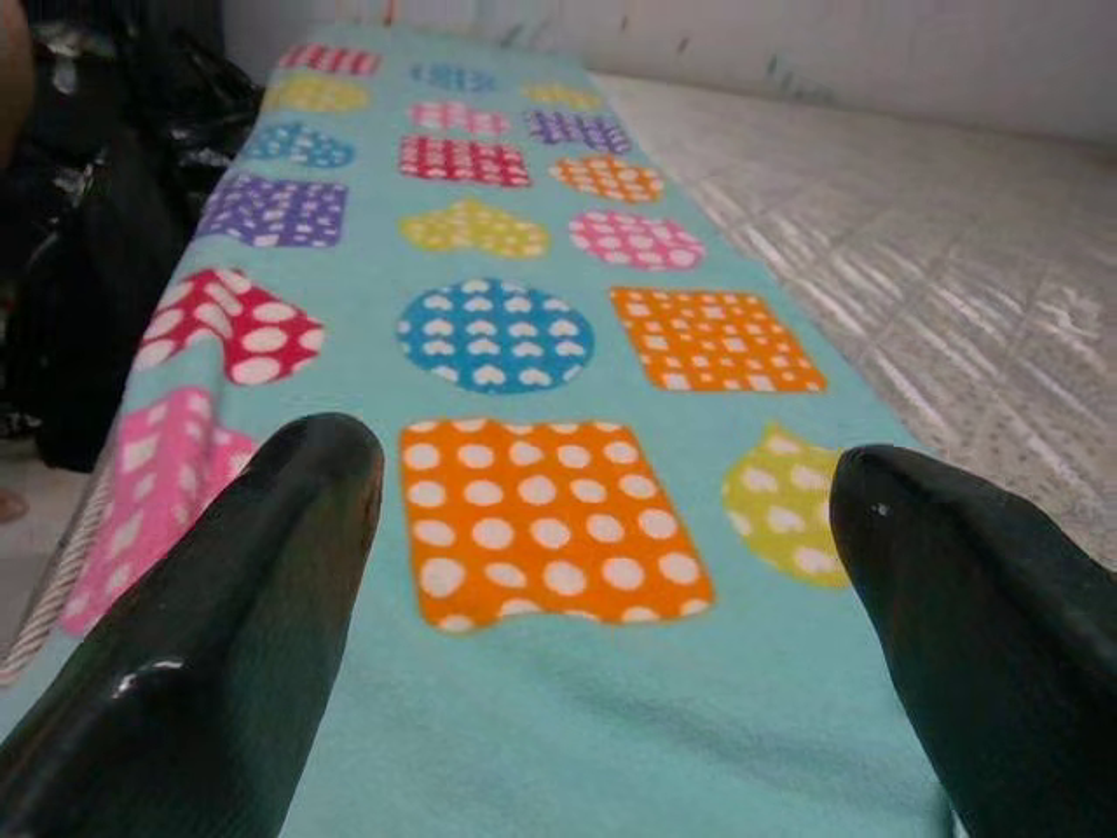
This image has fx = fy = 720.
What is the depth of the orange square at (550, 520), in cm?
36.5
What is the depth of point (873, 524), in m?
0.091
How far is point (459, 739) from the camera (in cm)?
25.4
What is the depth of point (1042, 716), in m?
0.062
